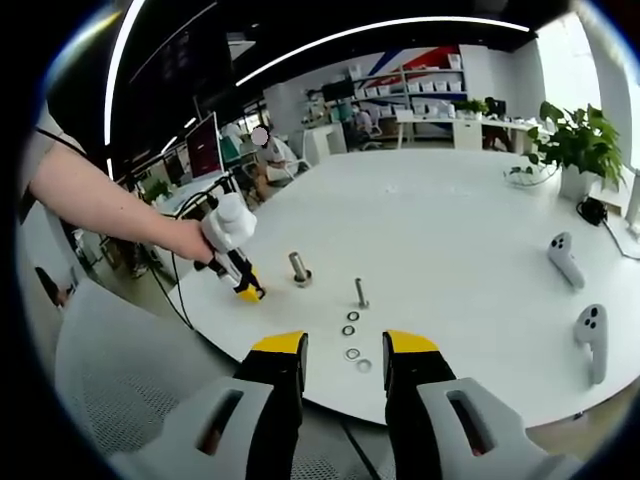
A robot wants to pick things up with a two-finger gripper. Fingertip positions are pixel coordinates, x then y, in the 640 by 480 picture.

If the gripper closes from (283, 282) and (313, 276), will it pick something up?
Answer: No

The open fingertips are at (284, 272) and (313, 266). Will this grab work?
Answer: Yes

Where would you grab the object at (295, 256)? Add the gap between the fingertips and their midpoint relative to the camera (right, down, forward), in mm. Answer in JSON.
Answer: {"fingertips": [[290, 278], [310, 260]], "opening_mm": 52, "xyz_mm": [-65, 53, 375]}

